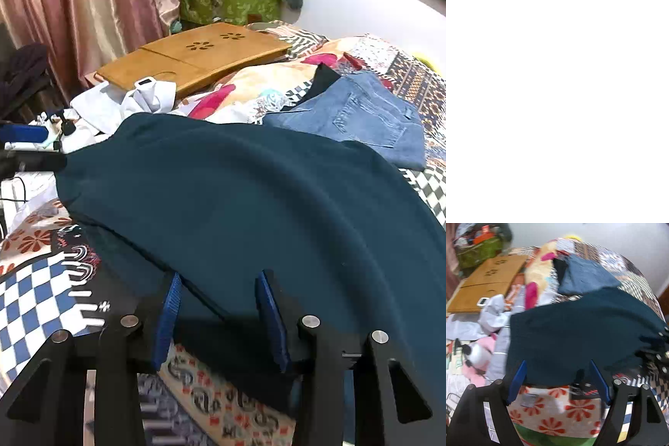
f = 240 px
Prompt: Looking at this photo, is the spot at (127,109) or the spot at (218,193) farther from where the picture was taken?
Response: the spot at (127,109)

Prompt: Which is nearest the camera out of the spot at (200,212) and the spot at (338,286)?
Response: the spot at (338,286)

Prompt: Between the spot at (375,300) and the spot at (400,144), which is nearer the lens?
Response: the spot at (375,300)

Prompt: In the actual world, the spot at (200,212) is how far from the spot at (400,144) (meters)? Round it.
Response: approximately 0.31 m

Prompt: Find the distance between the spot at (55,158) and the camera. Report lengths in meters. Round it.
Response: approximately 0.13 m

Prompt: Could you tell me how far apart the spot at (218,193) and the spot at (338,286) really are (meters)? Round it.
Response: approximately 0.10 m

